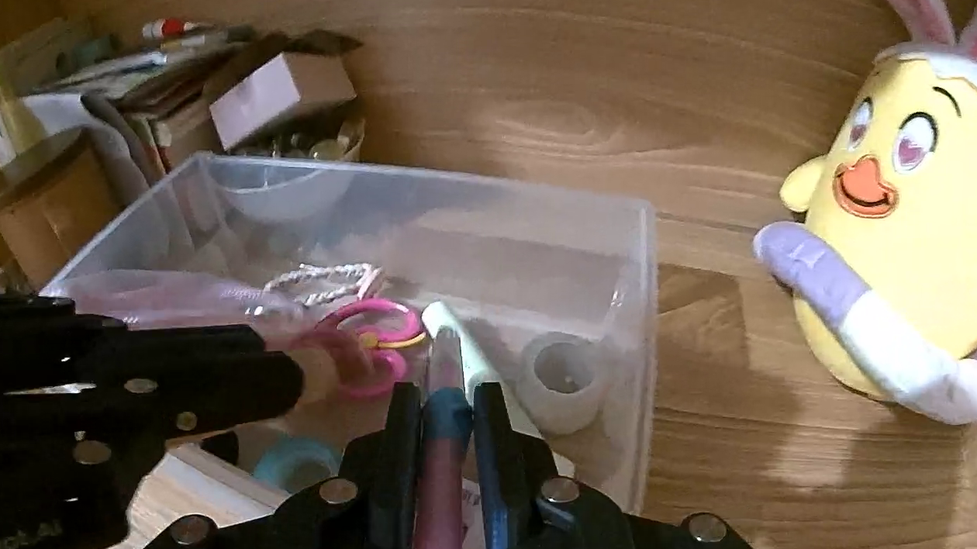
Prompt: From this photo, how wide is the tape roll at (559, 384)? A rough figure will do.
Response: 35mm.

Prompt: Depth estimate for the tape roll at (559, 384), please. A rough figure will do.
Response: 190mm.

